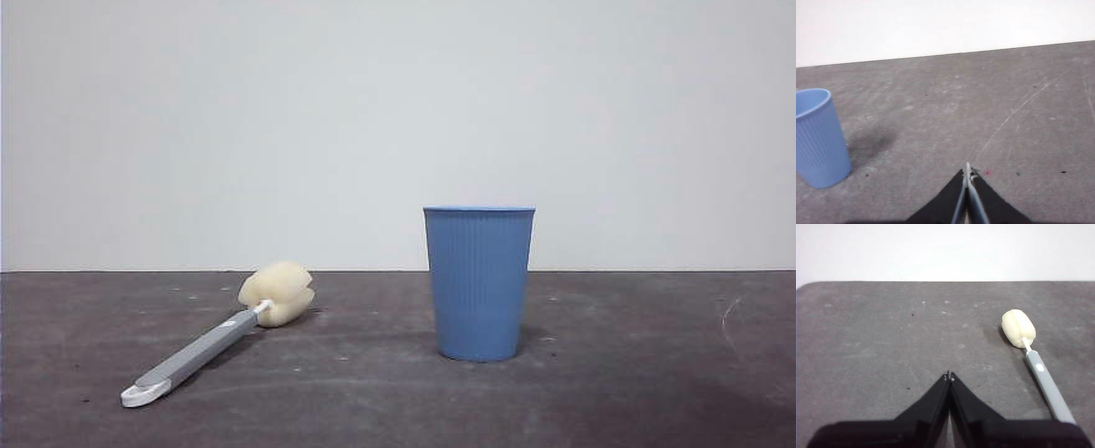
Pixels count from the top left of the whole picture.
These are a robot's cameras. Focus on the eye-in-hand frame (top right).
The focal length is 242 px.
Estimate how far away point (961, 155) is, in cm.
33.2
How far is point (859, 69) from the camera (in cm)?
69.5
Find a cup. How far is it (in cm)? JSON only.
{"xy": [815, 138], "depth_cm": 26.7}
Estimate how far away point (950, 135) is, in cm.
37.5
